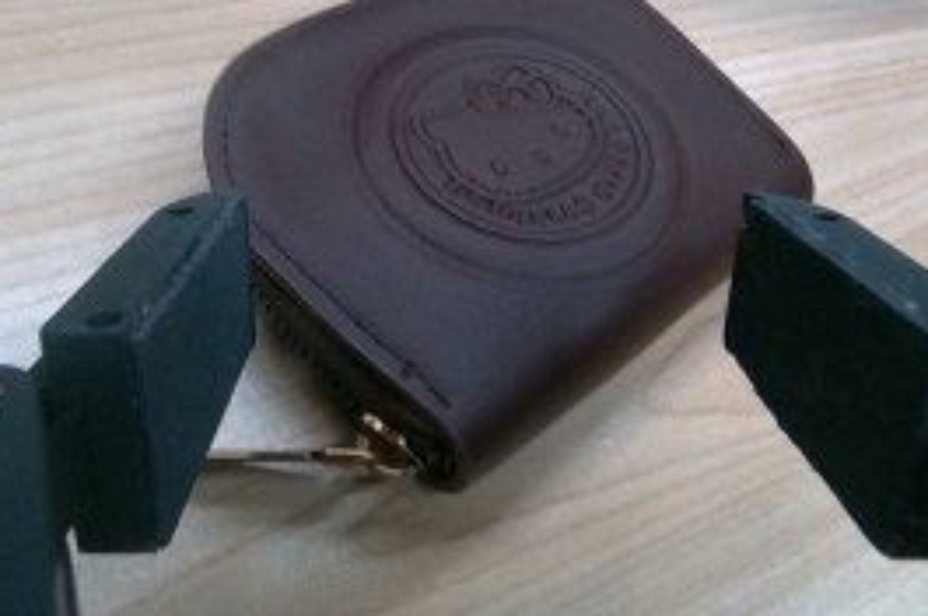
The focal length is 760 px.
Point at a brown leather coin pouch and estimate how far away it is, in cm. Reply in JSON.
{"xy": [488, 148], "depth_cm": 13.9}
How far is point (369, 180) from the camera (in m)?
0.130
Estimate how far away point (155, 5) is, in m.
0.182
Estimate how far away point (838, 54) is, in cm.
22.7
